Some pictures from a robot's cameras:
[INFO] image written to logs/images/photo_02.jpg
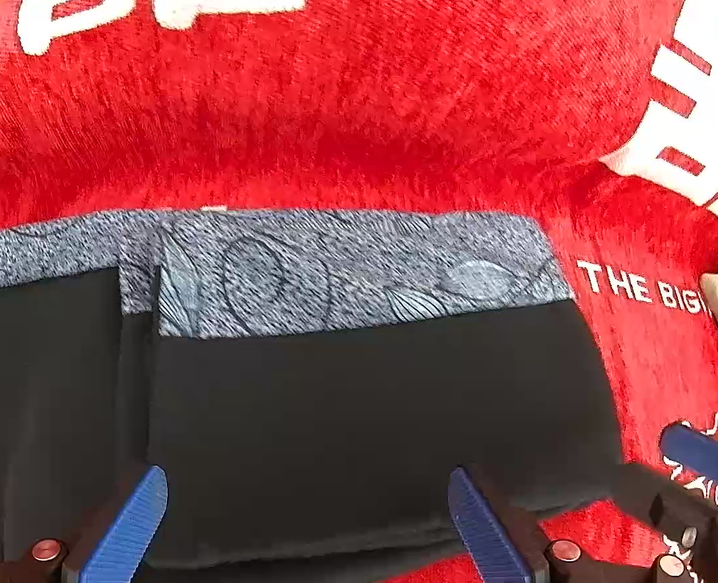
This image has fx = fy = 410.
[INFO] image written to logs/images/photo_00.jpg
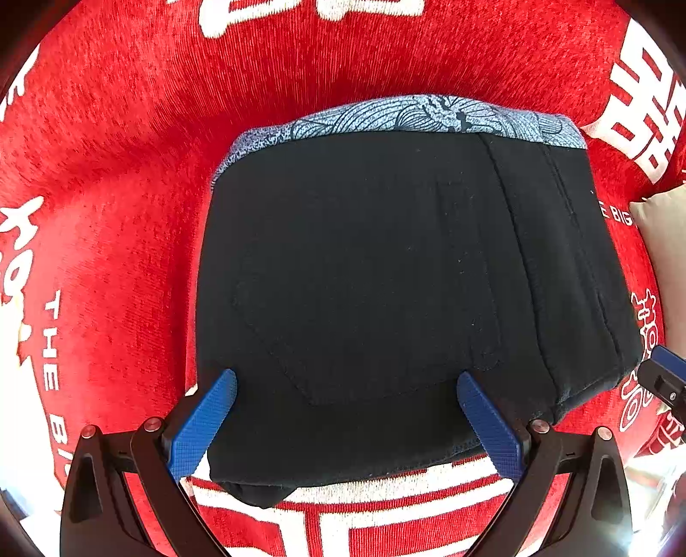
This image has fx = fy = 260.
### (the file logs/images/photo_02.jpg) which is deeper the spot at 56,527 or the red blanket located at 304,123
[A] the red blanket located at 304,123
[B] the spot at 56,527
A

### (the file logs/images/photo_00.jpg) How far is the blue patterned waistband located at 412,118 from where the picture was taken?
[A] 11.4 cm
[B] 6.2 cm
A

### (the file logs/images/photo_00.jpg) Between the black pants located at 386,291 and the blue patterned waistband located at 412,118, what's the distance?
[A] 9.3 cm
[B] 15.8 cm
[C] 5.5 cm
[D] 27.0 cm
A

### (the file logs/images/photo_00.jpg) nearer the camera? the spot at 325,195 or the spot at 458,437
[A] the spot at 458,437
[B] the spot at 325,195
A

